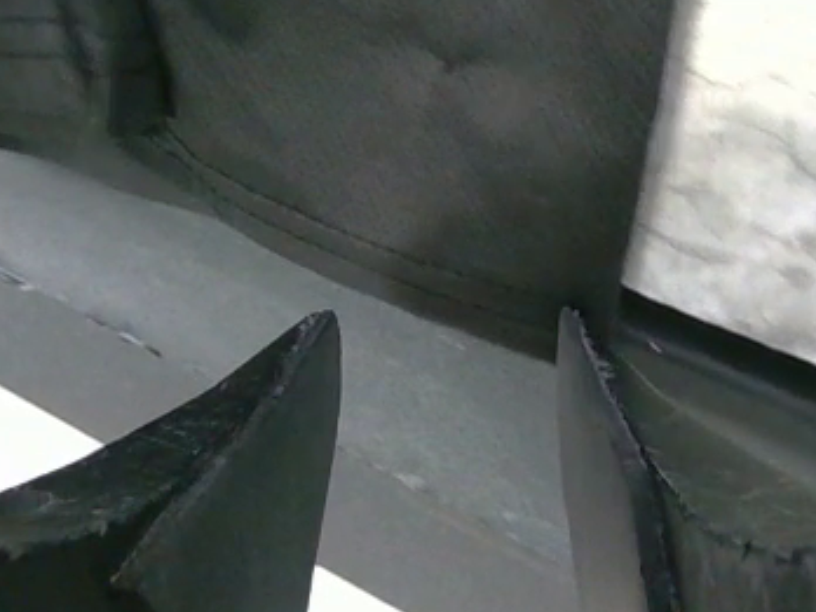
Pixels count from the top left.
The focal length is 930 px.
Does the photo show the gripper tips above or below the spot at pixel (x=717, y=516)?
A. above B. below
A

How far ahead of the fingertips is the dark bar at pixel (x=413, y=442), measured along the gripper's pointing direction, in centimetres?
0.5 cm.

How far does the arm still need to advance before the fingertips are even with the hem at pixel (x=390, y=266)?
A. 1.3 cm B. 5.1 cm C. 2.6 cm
A

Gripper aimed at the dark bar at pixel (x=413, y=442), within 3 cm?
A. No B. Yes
A

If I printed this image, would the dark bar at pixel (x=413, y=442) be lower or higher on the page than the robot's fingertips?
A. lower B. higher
A

